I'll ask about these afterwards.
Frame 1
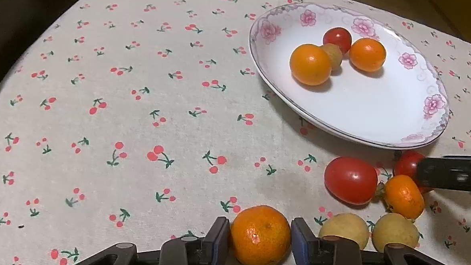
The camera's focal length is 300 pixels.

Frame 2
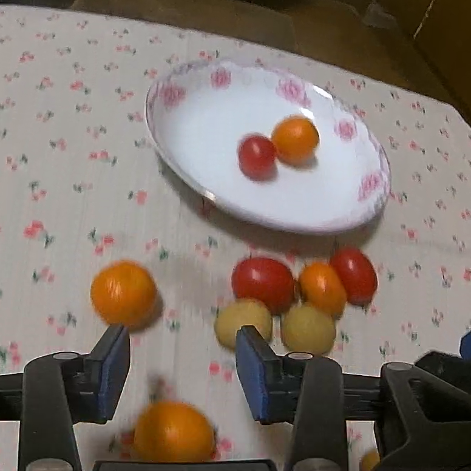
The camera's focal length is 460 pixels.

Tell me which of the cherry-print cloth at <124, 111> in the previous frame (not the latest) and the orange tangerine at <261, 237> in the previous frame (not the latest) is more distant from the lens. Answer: the cherry-print cloth
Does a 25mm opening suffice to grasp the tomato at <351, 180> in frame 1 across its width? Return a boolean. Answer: false
